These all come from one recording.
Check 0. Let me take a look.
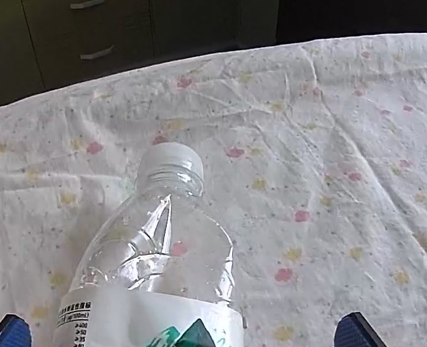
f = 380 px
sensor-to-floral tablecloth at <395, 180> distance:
22.9 cm
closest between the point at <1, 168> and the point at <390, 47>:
the point at <1, 168>
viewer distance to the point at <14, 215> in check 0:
19.0 cm
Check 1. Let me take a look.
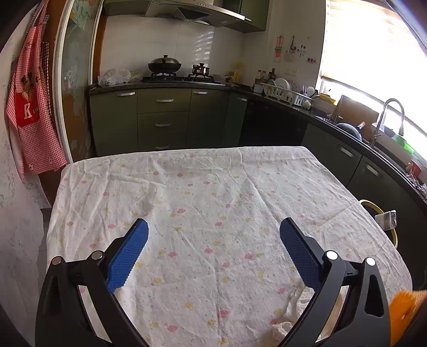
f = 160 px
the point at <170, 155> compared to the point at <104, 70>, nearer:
the point at <170, 155>
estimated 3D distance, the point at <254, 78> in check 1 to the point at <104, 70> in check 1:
170.3 cm
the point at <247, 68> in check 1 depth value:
171.9 cm
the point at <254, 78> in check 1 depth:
167.7 cm
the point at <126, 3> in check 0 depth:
129.5 cm
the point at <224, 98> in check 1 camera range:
147.5 cm
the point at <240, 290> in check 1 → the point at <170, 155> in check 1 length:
23.8 cm
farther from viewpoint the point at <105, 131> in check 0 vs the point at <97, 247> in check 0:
the point at <105, 131> in check 0
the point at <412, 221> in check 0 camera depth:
20.6 cm
